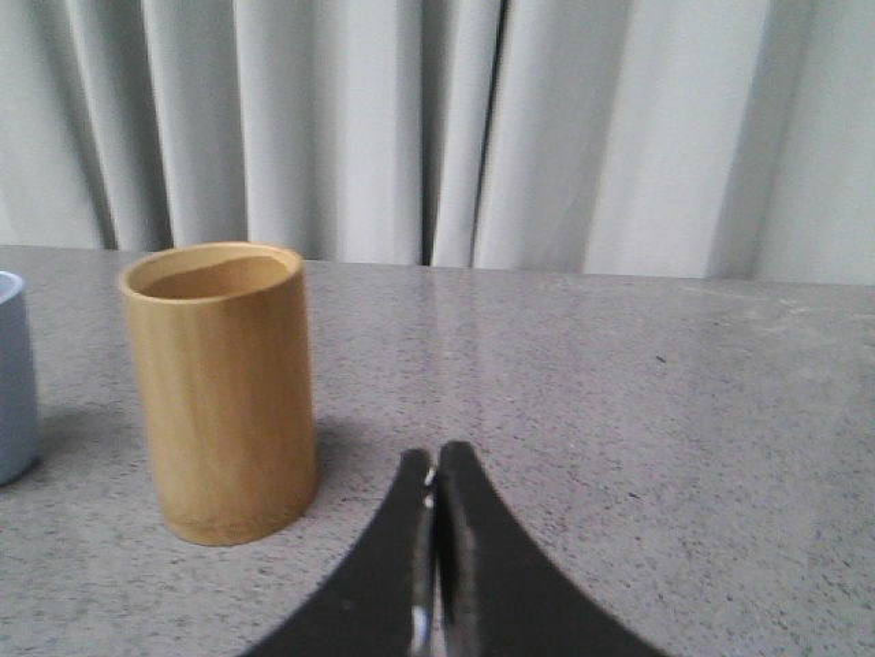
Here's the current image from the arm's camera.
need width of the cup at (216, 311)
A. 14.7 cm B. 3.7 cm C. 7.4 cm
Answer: C
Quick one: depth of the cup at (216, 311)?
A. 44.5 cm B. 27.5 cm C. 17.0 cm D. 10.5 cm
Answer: B
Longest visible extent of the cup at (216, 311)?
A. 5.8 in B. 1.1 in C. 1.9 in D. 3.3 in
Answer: A
